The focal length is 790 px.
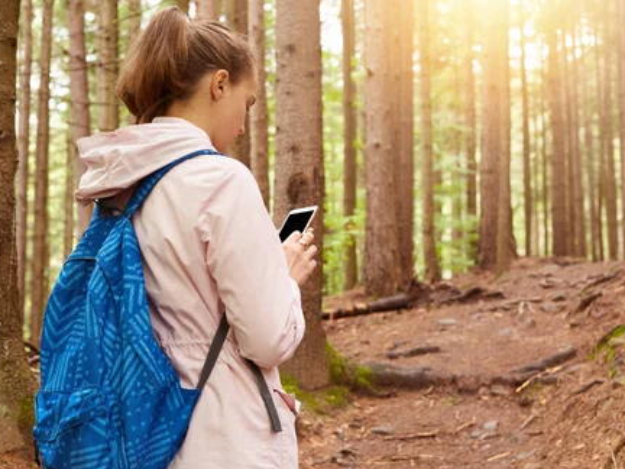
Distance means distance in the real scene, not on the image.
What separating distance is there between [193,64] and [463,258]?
70.3 feet

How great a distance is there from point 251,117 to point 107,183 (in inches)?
441

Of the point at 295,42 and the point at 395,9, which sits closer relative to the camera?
the point at 295,42

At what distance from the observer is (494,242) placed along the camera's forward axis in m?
16.8

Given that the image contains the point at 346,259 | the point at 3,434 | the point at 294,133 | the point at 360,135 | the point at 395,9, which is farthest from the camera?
the point at 360,135

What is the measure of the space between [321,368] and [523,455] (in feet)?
7.33

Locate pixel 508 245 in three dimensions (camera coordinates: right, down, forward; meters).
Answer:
(3.92, 0.22, 15.87)

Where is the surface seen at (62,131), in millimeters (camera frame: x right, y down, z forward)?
(-7728, -3203, 24291)

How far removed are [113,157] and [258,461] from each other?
83 centimetres

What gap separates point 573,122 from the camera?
27467 millimetres

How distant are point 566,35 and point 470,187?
8095 mm

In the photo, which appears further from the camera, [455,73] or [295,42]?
[455,73]

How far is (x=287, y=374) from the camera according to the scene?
750 cm

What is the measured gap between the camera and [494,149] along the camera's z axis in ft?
53.1

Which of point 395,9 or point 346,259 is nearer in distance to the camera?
point 395,9

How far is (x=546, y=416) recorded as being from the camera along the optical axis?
692 cm

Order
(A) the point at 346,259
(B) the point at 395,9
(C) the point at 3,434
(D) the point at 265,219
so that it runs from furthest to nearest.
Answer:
(A) the point at 346,259 > (B) the point at 395,9 > (C) the point at 3,434 > (D) the point at 265,219

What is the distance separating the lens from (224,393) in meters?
1.89

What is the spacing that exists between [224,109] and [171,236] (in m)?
0.42

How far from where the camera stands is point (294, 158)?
23.9 feet

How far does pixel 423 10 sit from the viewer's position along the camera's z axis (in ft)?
61.5

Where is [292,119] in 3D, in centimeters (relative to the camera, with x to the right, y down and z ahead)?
(-18, -107, 734)

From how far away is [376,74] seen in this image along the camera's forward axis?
13.2 m
